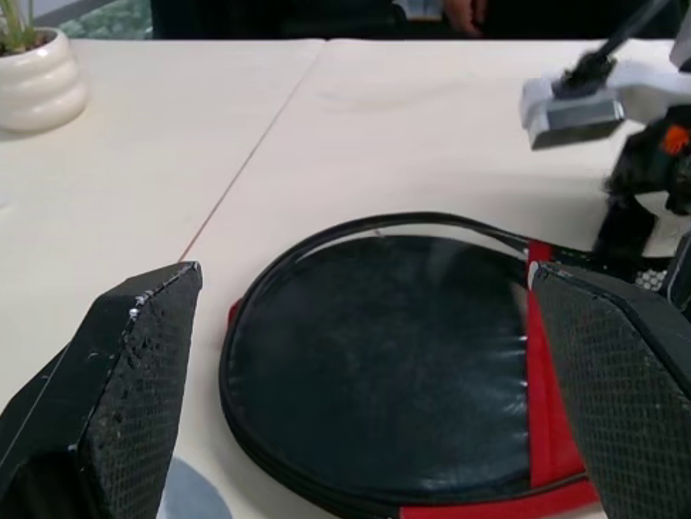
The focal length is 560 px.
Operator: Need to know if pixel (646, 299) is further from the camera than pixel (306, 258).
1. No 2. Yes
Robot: 1
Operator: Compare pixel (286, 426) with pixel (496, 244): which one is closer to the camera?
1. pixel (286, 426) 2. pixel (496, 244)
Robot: 1
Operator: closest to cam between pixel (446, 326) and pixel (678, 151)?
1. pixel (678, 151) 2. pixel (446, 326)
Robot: 1
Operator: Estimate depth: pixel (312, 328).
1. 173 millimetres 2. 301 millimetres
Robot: 2
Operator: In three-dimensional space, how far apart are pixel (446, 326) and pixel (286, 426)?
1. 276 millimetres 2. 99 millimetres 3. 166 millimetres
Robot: 2
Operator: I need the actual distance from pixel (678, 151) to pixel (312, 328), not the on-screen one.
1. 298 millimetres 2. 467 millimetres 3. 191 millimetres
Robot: 3
